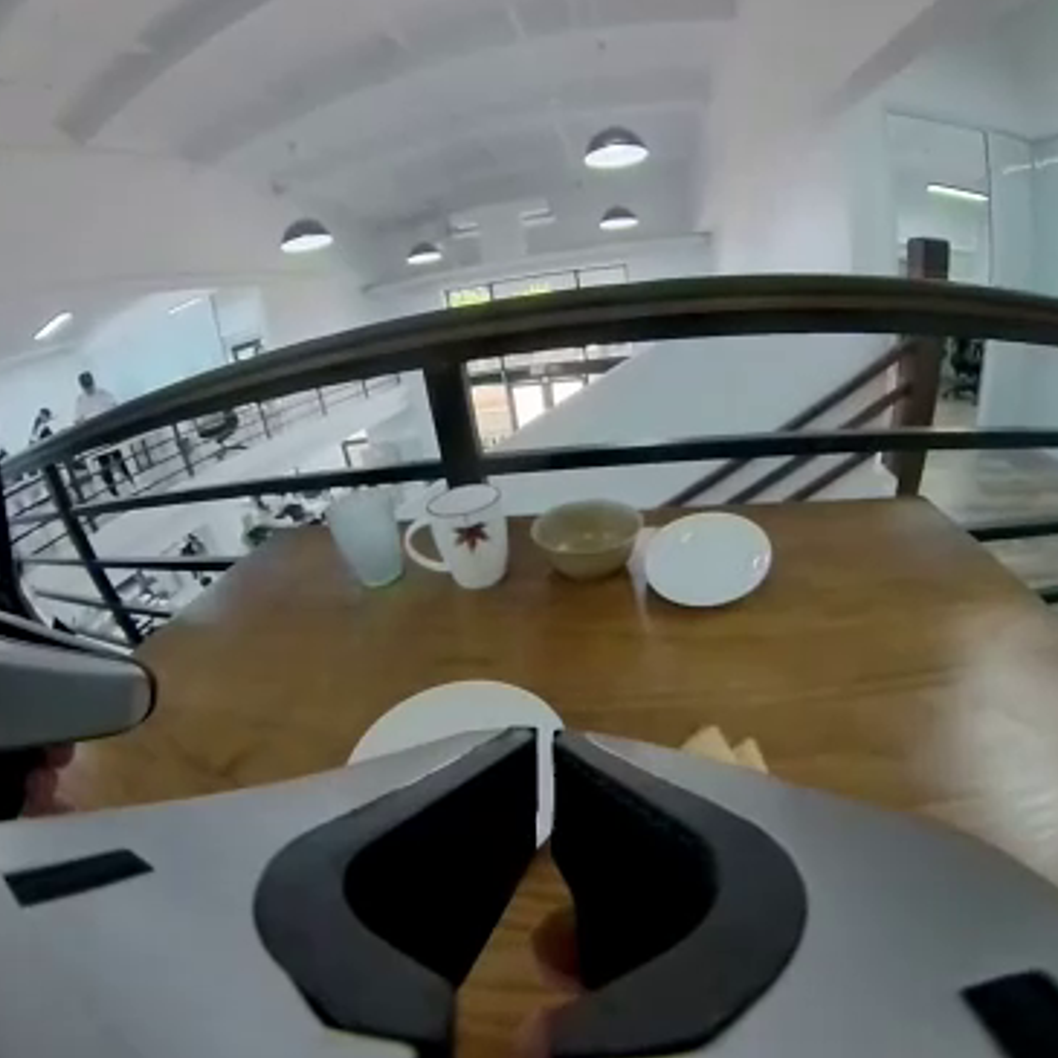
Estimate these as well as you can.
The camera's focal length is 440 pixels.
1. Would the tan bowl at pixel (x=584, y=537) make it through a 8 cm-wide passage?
no
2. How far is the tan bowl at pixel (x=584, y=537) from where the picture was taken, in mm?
I'd say 493 mm.
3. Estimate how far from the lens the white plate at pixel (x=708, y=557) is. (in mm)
About 447 mm.
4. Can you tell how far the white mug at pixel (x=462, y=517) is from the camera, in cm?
41.3 cm.
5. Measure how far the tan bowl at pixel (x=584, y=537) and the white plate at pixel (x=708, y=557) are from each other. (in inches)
They're about 5.4 in apart.
